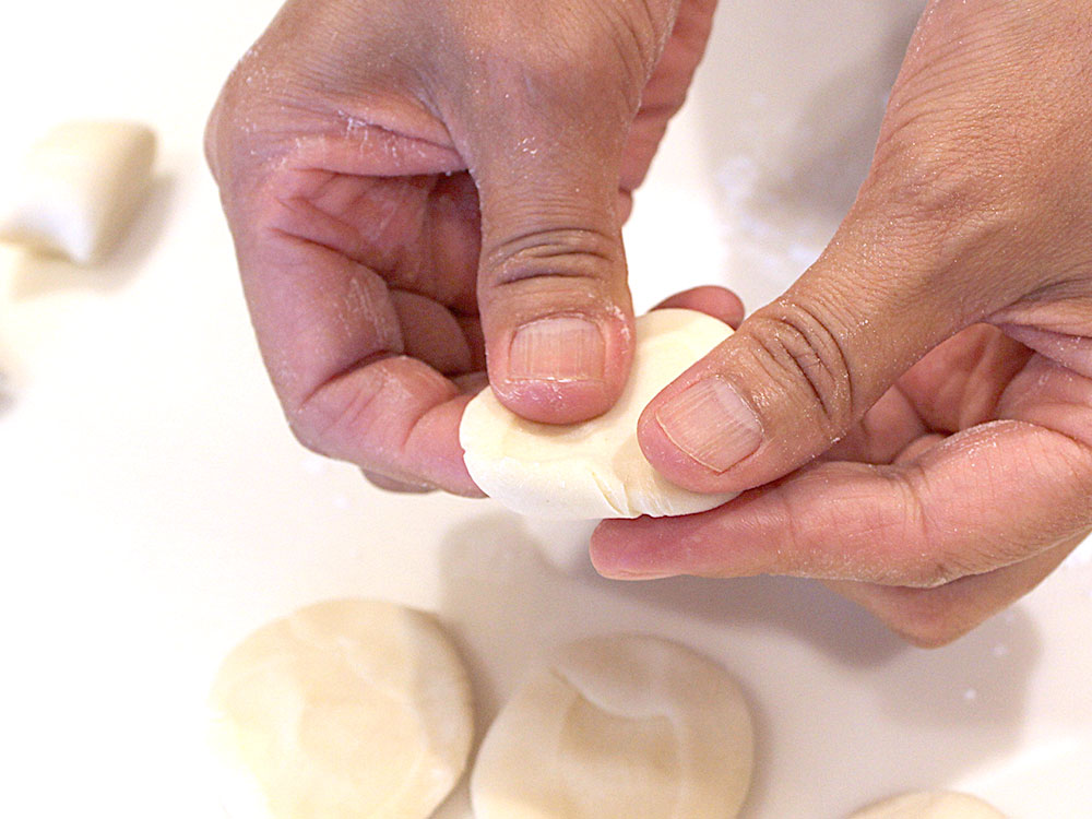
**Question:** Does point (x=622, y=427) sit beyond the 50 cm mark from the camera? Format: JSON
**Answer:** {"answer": false}

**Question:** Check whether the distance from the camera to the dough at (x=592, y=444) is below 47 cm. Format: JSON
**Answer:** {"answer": true}

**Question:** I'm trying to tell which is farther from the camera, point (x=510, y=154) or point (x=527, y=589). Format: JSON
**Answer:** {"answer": "point (x=527, y=589)"}

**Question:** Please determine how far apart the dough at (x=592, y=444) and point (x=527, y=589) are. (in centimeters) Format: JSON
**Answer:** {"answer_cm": 8.5}

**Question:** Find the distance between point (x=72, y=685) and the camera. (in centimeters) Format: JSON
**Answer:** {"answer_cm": 30.3}

